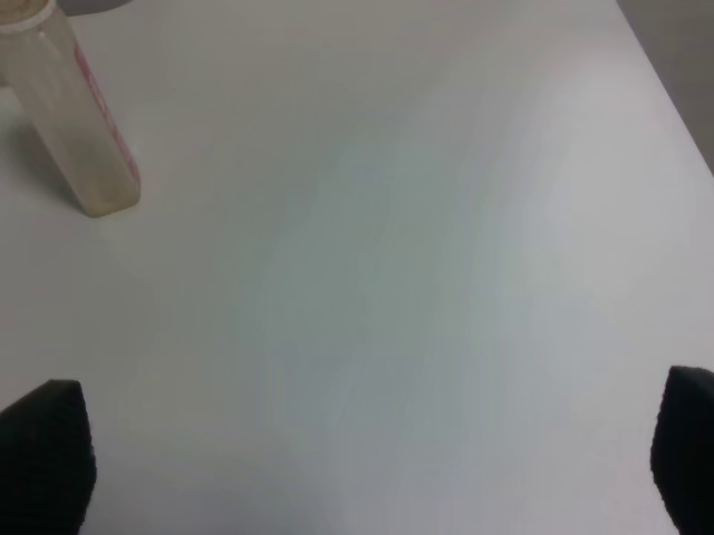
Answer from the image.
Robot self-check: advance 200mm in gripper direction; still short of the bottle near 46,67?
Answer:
Yes.
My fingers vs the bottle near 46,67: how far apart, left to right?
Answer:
Left 162mm.
